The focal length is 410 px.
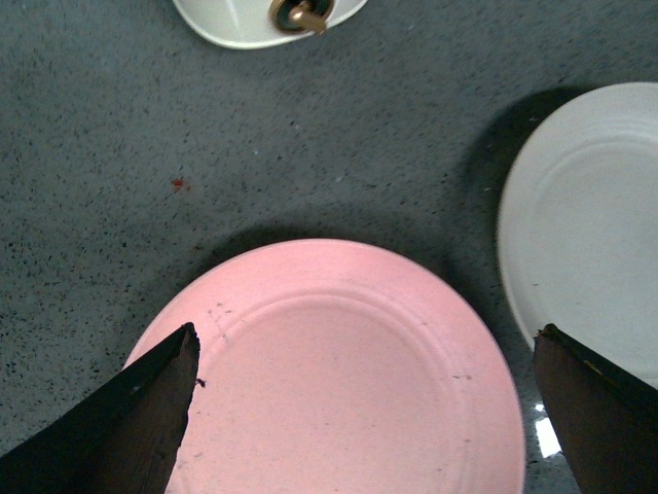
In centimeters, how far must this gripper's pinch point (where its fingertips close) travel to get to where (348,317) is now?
15.4

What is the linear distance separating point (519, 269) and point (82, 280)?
0.886 ft

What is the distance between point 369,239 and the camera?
271mm

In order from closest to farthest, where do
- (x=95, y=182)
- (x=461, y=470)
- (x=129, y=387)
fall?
(x=129, y=387), (x=461, y=470), (x=95, y=182)

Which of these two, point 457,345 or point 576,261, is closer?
point 457,345

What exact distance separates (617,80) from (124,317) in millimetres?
382

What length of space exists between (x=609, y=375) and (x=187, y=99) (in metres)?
0.278

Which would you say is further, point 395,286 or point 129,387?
point 395,286

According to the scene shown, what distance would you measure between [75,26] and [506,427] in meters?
0.378

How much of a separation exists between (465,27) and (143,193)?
0.848 ft

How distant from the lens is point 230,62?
0.283 meters

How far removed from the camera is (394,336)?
0.254m

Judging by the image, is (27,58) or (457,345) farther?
(27,58)

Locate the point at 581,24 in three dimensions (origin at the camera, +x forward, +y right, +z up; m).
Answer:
(0.309, 0.192, 0.174)

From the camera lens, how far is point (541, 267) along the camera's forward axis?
0.265 m

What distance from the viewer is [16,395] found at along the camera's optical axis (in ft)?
0.775

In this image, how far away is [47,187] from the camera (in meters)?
0.259

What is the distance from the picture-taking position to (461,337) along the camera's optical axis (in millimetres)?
242

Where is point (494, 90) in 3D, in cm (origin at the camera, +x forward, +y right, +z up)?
(29.4, 11.9, 11.7)

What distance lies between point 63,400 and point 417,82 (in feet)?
1.004

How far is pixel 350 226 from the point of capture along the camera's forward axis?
0.271m

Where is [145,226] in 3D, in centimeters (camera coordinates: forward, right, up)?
(25.9, -11.6, 1.7)

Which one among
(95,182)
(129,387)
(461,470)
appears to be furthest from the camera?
(95,182)

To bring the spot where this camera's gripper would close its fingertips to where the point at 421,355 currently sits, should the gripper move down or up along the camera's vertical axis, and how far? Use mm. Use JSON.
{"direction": "down", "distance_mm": 42}

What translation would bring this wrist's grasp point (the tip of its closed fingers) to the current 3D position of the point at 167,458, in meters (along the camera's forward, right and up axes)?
(-0.017, -0.042, -0.021)

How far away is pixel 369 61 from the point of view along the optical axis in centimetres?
29.1

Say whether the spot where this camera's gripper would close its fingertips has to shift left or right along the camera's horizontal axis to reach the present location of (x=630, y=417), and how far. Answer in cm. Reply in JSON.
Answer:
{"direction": "right", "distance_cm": 4.5}
